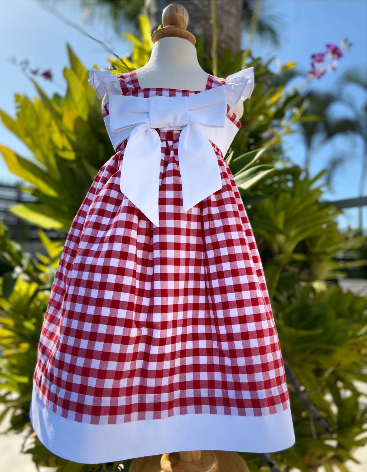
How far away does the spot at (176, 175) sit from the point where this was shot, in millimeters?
It's about 690 mm away.

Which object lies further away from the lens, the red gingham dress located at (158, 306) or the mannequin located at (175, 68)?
Probably the mannequin.

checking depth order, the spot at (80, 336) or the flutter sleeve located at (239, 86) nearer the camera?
That's the spot at (80, 336).

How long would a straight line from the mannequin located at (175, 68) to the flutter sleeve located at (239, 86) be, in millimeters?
It comes to 110 mm.

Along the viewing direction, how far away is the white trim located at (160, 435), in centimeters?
Looks like 61.0 cm.

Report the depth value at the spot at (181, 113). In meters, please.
It's about 0.698 m away.

